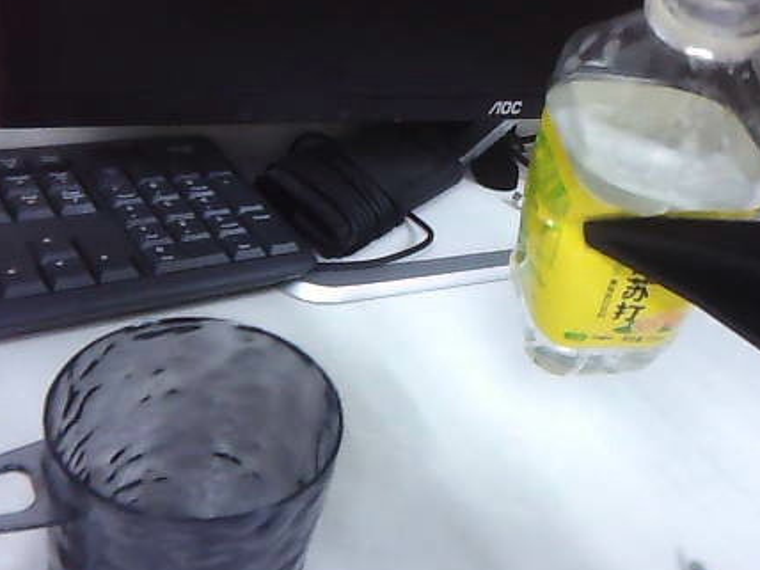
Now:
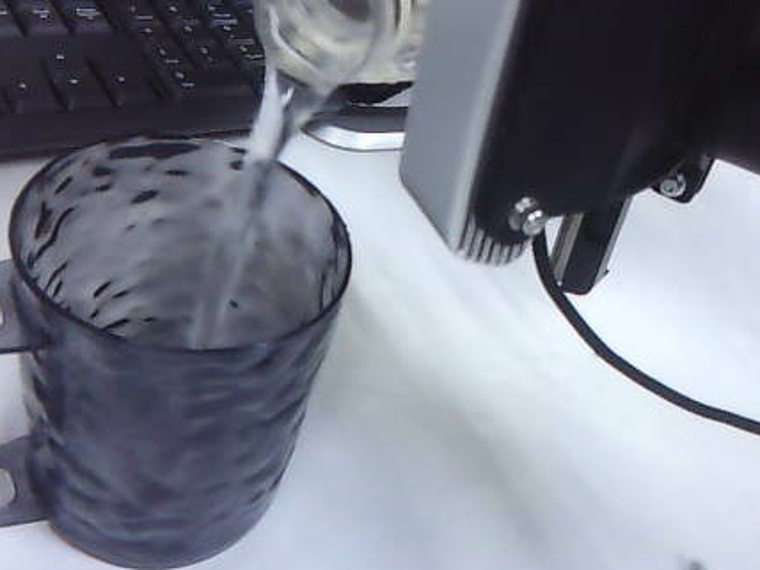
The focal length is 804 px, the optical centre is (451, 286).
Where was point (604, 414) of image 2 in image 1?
[582, 538]
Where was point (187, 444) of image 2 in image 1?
out of view
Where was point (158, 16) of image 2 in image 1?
[139, 194]
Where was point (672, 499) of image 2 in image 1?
out of view
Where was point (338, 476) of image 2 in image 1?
out of view
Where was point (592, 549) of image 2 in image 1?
out of view
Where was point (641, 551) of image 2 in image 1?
out of view
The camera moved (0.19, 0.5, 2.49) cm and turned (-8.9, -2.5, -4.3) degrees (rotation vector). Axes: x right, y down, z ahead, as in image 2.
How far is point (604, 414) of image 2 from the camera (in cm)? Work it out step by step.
Same point in image 1: (582, 538)
Lens distortion: small
Without the rotation = (582, 538) rotated by (8.9, 2.5, 4.3) degrees = (599, 418)
Disparity in x = 599 - 604 = -5 px, too small to triangulate
Depth by eye: about 31.8 cm
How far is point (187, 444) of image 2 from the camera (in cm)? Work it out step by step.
Same point in image 1: out of view, so can't triangulate
Depth by eye: about 17.3 cm
